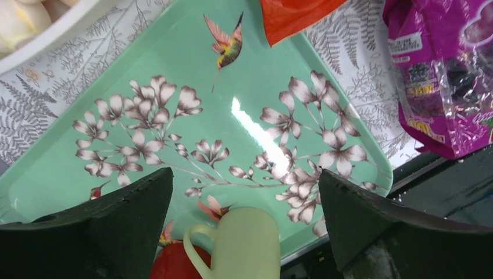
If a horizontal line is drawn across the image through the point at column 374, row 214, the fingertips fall above it.
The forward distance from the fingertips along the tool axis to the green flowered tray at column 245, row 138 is 107mm.
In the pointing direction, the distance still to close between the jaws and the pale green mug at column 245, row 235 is 19mm.
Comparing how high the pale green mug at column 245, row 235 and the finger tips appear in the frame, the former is lower.
